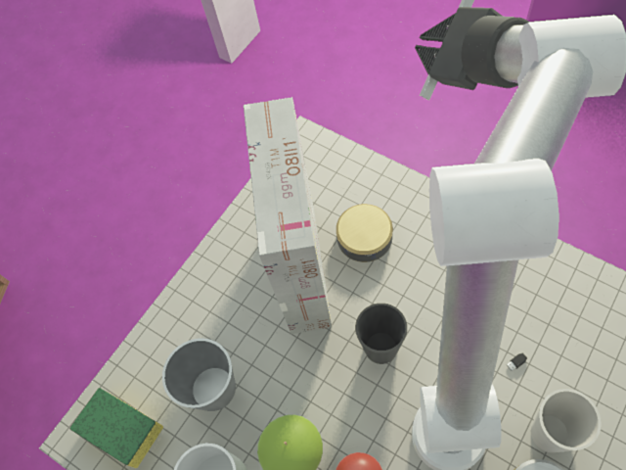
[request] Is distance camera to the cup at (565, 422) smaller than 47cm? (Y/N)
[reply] N
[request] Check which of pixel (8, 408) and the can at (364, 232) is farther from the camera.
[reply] pixel (8, 408)
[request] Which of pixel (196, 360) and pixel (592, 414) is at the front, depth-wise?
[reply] pixel (592, 414)
